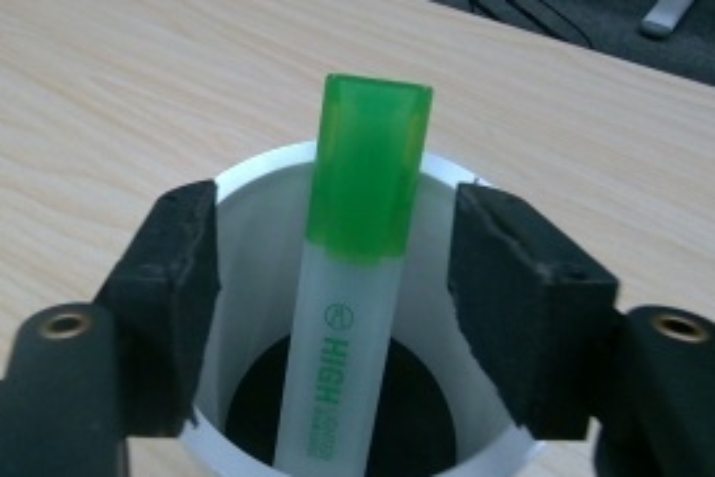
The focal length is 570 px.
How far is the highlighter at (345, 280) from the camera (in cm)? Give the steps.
Physical size: about 1.7 cm
Edges: (300, 274), (399, 288)
Size in pixels = sqrt((399 - 300)^2 + (288 - 274)^2) = 100 px
Distance = focal length * physical size / size in pixels = 570 * 1.7 / 100 = 9.7 cm
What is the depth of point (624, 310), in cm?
21.3
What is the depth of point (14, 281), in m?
0.235
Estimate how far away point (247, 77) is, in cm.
32.3
